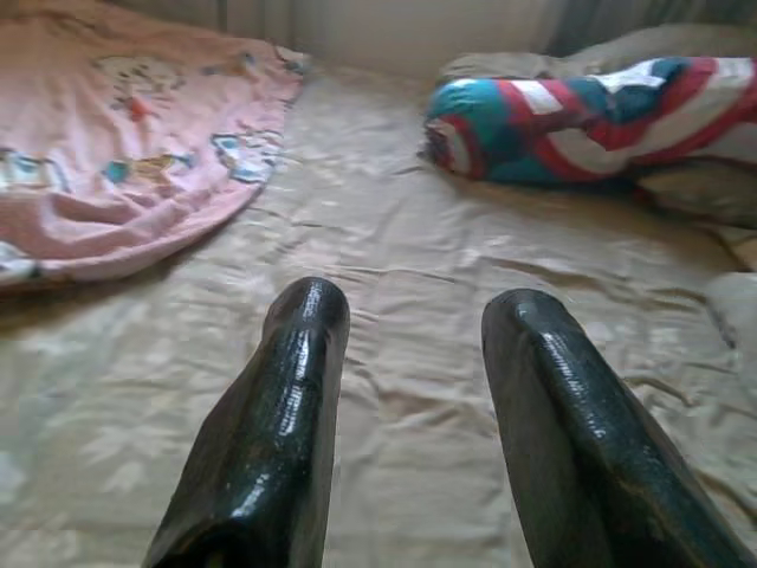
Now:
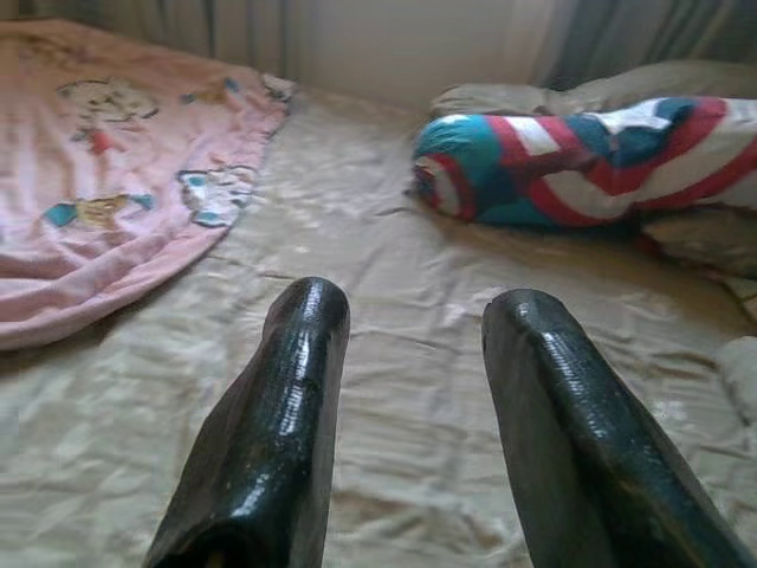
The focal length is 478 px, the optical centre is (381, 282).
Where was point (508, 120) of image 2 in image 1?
[513, 83]
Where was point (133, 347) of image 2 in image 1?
[196, 280]
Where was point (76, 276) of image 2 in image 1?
[140, 221]
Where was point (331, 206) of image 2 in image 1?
[352, 166]
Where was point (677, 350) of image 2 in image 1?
[670, 287]
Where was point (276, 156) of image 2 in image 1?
[295, 123]
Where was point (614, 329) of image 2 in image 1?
[614, 270]
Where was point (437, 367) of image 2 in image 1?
[459, 299]
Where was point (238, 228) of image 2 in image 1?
[271, 185]
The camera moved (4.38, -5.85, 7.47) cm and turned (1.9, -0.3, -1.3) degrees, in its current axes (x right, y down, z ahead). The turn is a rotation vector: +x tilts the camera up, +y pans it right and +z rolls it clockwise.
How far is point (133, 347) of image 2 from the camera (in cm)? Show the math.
Same point in image 1: (196, 280)
Lens distortion: small
Corrected for the turn = (196, 280) rotated by (-1.9, 0.3, 1.3) degrees = (199, 292)
Shift in x = 199 - 133 = 66 px
Pixels from centre = 199 - 381 = -182 px
Depth = (focal length * move right - pixels from centre * move ahead) / shift = (478 * 4.38 - (-182) * 7.47) / 66 = (2093.64 - (-1359.54)) / 66 = 3453.18 / 66 = 52.3 cm
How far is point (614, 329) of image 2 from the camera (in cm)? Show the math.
Same point in image 1: (614, 270)
Lens distortion: small
Corrected for the turn = (614, 270) rotated by (-1.9, 0.3, 1.3) degrees = (617, 291)
Shift in y = 291 - 329 = -38 px
Pixels from centre = 291 - 282 = 9 px
Depth = (focal length * move down - pixels from centre * move ahead) / shift = (478 * (-5.85) - 9 * 7.47) / (-38) = (-2796.3 - 67.23) / (-38) = -2863.53 / (-38) = 75.4 cm
